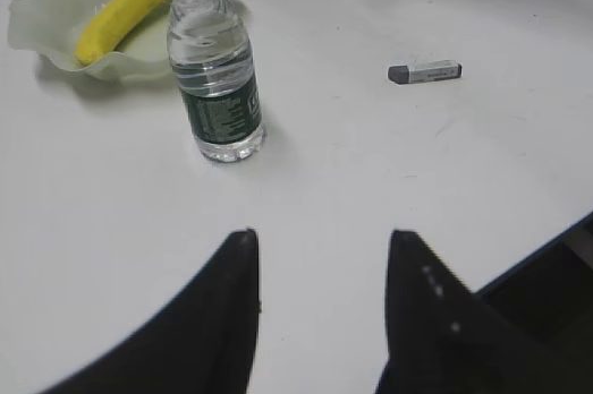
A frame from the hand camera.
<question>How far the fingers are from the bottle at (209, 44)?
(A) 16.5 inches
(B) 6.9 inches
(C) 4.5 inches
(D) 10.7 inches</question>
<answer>D</answer>
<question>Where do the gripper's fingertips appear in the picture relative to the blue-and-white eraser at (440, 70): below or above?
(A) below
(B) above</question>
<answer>A</answer>
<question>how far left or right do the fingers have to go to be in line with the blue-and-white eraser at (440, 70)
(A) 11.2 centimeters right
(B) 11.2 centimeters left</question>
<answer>A</answer>
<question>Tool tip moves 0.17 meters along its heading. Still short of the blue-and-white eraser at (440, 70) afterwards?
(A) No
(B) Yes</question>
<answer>B</answer>
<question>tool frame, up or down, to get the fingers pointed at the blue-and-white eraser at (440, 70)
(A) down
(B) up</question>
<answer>A</answer>
